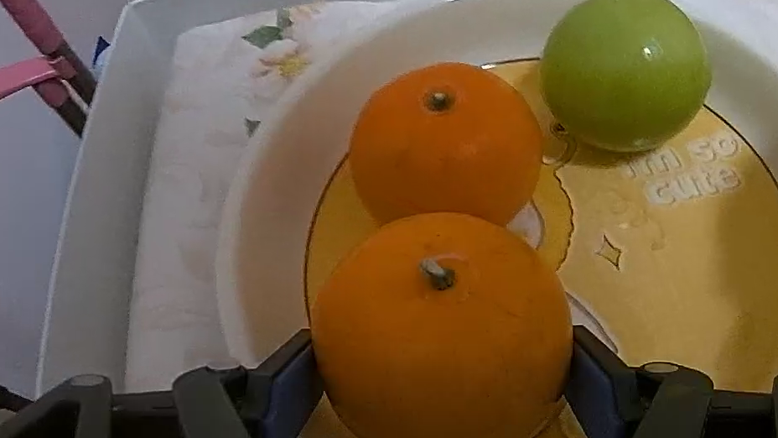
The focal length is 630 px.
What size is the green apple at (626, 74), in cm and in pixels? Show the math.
Physical size ≈ 5.3 cm
Opposite edges: (565, 13), (682, 130)
Size in the image = √((682 - 565)² + (130 - 13)²) = 165 px
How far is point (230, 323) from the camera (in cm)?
16.2
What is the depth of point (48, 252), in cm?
78.8
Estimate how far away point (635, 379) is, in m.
0.108
